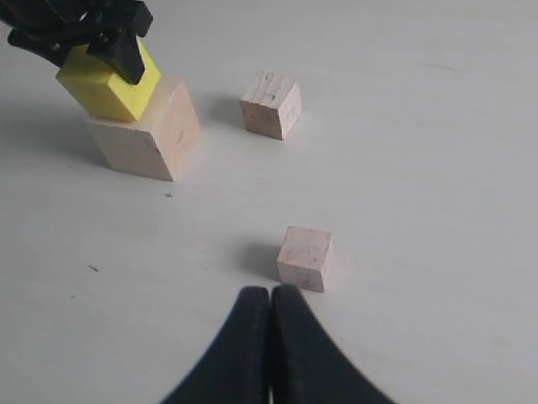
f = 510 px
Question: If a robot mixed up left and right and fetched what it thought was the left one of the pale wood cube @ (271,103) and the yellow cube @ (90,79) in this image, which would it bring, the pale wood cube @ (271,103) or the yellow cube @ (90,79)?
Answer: the pale wood cube

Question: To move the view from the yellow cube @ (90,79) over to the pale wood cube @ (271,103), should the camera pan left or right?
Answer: right

